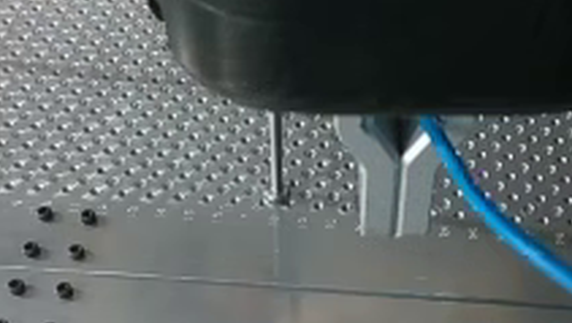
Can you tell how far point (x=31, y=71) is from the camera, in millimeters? 683 mm
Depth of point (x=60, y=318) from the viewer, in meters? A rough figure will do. 0.53 m
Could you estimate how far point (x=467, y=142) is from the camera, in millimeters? 629 mm
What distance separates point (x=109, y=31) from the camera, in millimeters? 718 mm
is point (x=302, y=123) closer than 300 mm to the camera No
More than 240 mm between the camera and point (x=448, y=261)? Yes
